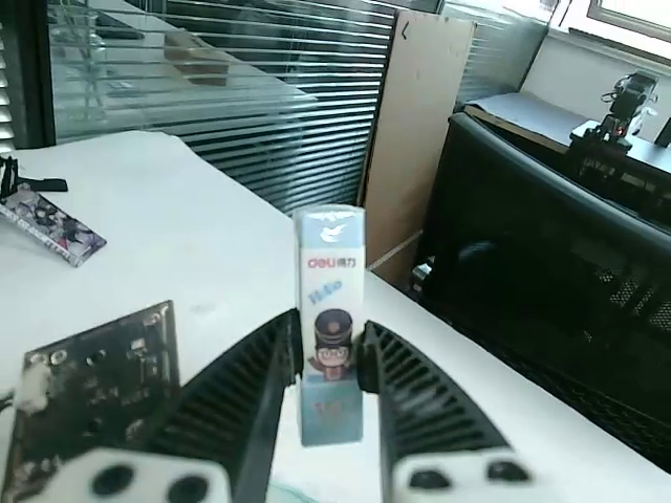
Input: Estimate how far from the lens the flat printed card @ (46, 225) is.
[A] 0.230 m [B] 1.022 m [C] 2.155 m [D] 0.485 m
Output: D
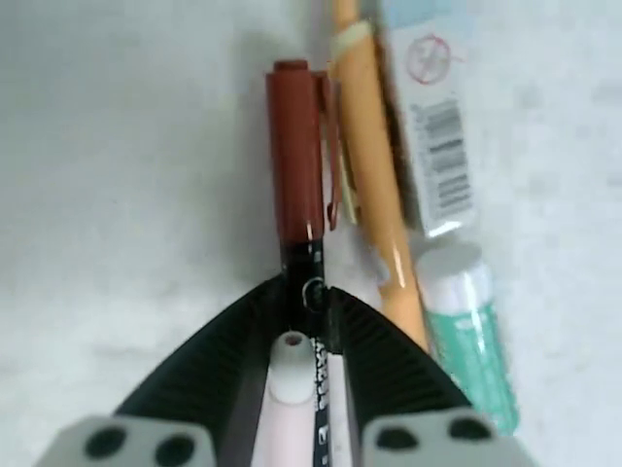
Input: Estimate how far from the lens the orange pen @ (374, 195) is.
[A] 0.072 m [B] 0.112 m
Output: B
